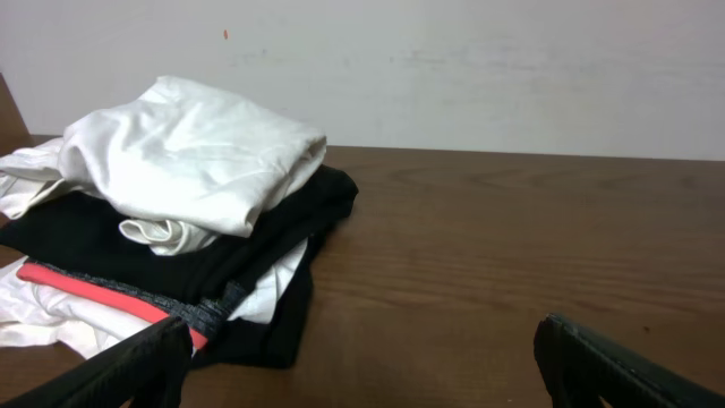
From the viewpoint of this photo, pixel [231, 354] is 25.3 centimeters away.
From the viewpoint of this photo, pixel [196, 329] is 22.5 centimeters away.
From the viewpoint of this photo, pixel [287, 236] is 29.9 centimeters away.
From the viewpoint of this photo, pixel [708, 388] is 26.6 centimeters away.
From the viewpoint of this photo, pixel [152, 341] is 7.8 centimeters away.
